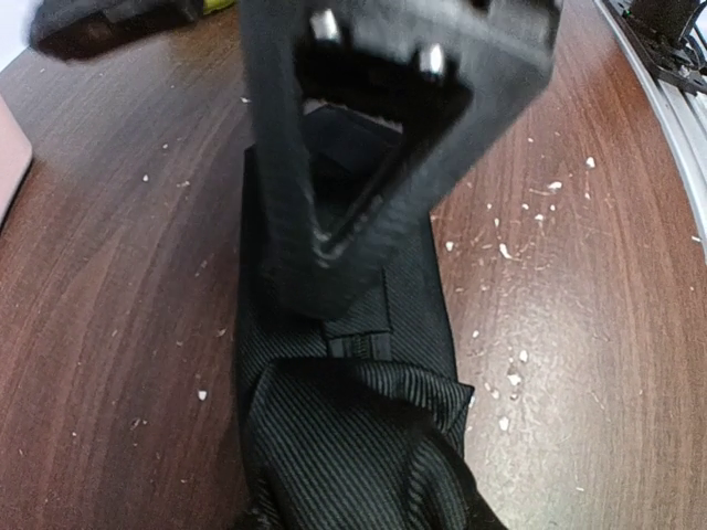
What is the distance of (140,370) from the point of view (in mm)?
111

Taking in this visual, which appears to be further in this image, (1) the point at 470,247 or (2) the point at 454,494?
(1) the point at 470,247

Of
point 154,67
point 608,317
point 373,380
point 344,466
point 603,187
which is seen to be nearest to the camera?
point 344,466

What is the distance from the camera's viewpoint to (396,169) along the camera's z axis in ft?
0.239

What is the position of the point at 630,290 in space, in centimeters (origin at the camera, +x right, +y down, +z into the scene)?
(10.6, 0.6, 12.2)

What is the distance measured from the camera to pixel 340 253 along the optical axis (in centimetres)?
7.9

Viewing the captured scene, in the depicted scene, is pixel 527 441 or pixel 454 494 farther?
pixel 527 441

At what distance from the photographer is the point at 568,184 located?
0.147 metres

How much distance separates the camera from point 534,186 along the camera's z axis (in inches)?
5.75

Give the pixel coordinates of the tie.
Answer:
(354, 442)

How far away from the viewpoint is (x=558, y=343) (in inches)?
4.49

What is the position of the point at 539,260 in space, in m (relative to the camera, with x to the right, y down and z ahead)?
(0.066, -0.006, 0.129)

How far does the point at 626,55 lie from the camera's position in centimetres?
21.8

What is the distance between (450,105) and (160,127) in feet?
0.560

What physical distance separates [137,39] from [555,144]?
0.602 ft

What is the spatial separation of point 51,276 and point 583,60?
1.144 ft

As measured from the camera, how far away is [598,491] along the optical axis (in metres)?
0.090

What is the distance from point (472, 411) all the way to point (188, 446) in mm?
89
